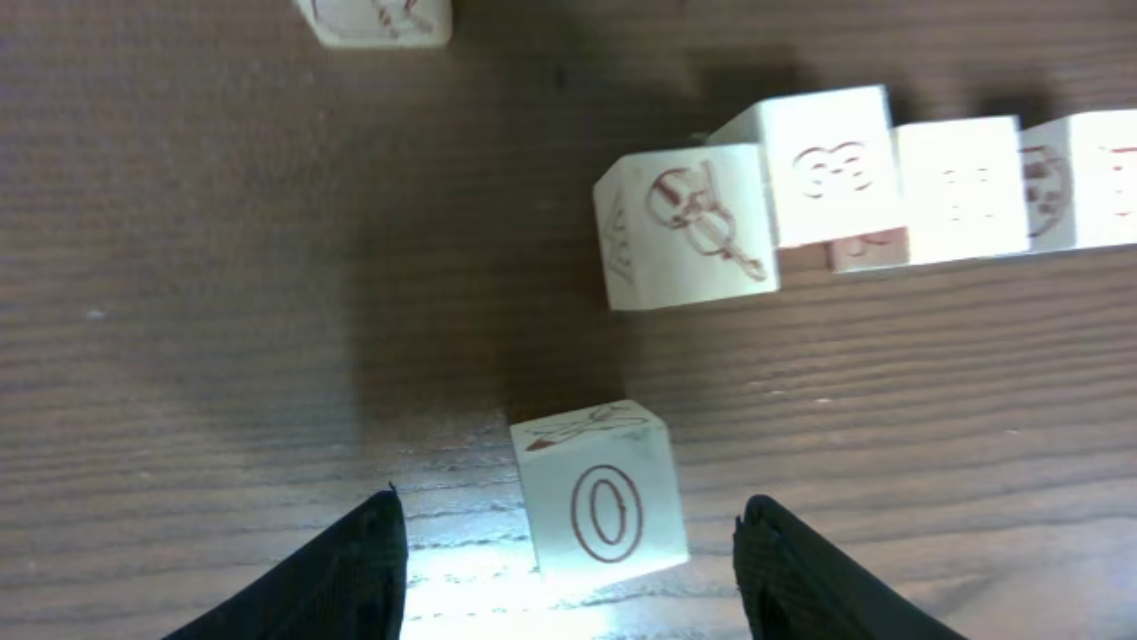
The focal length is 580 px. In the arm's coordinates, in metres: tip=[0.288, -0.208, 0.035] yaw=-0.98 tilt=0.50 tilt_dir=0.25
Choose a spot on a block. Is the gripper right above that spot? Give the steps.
Block: pixel (594, 452)
Where the gripper would land: (552, 498)
Offset right in the picture ~ 0.008 m
Offset up in the picture ~ 0.008 m
Picture right, in the arm's axes = (cos(yaw), sin(yaw)) = (cos(-0.98), sin(-0.98)) = (0.557, -0.830)
Picture up, in the arm's axes = (-sin(yaw), cos(yaw)) = (0.830, 0.557)
Move = offset right * picture right + offset up * picture up = 0.008 * (0.557, -0.830) + 0.008 * (0.830, 0.557) = (0.011, -0.002) m
Goal = tip + move = (0.288, -0.208) + (0.011, -0.002) = (0.299, -0.210) m
Length of the move = sqrt(0.011**2 + (-0.002)**2) = 0.011 m
Lined up (within 0.02 m)? 0.011 < 0.02, so yes
